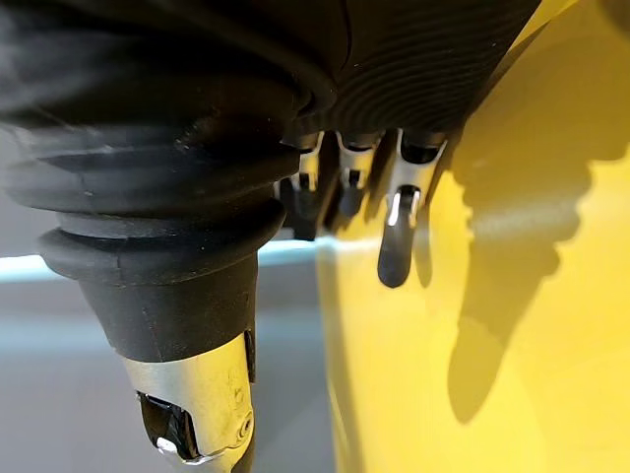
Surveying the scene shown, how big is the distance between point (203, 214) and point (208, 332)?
0.031m

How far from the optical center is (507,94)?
9.8 cm

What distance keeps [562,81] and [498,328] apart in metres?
0.077

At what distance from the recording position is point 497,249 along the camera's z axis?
0.338ft

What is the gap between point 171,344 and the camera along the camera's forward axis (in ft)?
0.228

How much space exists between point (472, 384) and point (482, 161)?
8.7 centimetres

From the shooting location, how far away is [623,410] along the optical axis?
0.207ft

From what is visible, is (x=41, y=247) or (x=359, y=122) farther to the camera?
(x=359, y=122)

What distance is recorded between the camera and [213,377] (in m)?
0.076

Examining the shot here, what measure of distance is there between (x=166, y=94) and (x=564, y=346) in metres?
0.106

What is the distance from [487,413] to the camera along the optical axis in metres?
0.109

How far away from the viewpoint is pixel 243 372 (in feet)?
0.273

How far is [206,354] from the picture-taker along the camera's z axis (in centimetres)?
7.3

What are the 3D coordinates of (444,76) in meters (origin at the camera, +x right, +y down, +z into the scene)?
(0.038, -0.048, 0.081)

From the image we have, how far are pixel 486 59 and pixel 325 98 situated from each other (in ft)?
0.147

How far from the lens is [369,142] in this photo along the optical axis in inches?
5.42

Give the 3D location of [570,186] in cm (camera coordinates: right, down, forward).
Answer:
(6.8, -1.6, 7.6)

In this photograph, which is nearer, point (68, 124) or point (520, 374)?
point (68, 124)

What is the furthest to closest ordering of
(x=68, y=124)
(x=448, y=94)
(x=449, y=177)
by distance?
1. (x=449, y=177)
2. (x=448, y=94)
3. (x=68, y=124)

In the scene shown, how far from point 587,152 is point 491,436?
9.7cm

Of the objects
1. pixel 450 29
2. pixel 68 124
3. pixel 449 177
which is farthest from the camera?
pixel 449 177

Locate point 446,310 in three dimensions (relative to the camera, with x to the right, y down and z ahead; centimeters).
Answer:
(6.2, 2.7, 13.4)

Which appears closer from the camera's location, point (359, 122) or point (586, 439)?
point (586, 439)
